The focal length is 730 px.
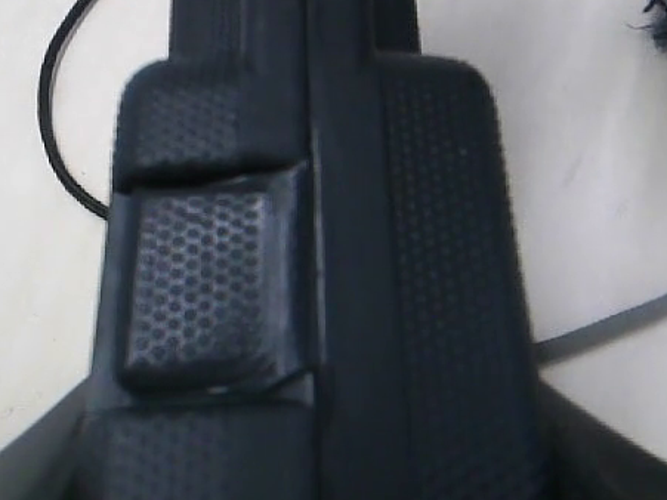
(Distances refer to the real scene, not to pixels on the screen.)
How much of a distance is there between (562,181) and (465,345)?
0.711 ft

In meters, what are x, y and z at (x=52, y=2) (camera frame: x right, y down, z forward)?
(-0.182, -0.160, 0.468)

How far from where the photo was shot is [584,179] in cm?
29.4

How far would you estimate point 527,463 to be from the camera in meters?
0.092

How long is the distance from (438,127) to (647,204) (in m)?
0.200

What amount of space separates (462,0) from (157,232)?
28.3cm

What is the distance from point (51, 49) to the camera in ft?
1.469

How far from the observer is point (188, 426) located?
92mm

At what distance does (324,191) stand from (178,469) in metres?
0.042

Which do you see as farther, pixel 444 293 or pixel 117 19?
pixel 117 19

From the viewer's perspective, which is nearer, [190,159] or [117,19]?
[190,159]

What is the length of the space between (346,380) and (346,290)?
0.012m

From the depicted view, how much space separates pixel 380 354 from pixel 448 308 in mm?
11

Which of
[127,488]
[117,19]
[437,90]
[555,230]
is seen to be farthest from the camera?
[117,19]

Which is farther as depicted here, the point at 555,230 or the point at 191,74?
the point at 555,230

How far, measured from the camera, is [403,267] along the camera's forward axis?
100 mm

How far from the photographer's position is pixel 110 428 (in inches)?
3.63

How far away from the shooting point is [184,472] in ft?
0.293

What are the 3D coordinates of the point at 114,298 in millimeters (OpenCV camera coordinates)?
(-30, 7, 99)

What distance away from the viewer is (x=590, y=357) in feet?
0.885

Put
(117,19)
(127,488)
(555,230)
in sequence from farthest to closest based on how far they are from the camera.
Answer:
1. (117,19)
2. (555,230)
3. (127,488)

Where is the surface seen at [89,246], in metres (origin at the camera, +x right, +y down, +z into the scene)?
(-0.130, -0.002, 0.382)

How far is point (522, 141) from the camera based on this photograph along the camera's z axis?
0.310 metres
